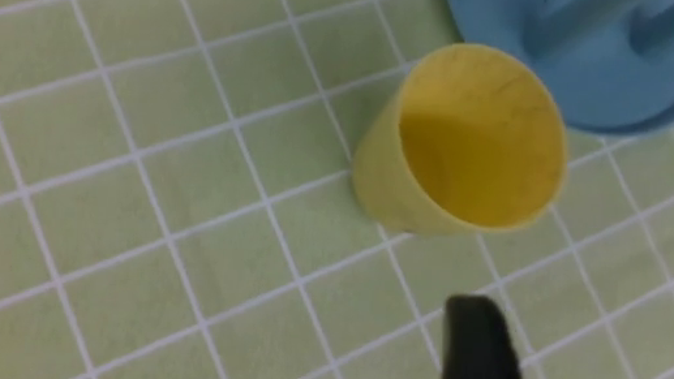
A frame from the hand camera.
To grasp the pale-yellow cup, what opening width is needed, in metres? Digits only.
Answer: 0.090
